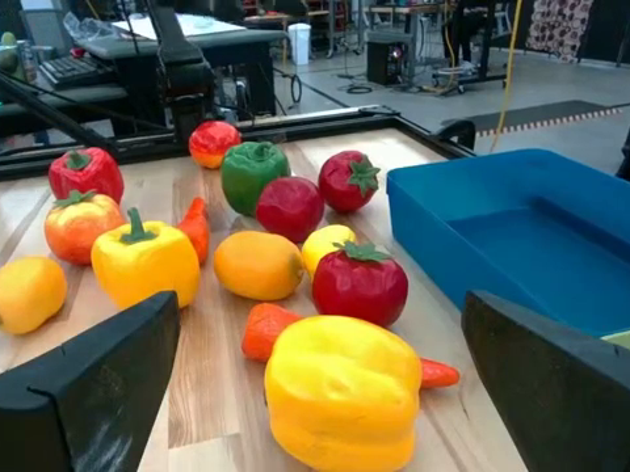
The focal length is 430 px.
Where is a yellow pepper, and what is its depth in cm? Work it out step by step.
Location: (343, 391)
Edges: (266, 390), (419, 399)
Span in pixels = sqrt((419 - 266)**2 + (399 - 390)**2) = 153 px
Actual span ~ 7.7 cm
Distance from the camera = focal length * actual span / span in pixels = 430 * 7.7 / 153 = 21.6 cm
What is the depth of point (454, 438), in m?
0.24
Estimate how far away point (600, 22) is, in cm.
429.9
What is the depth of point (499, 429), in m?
0.25
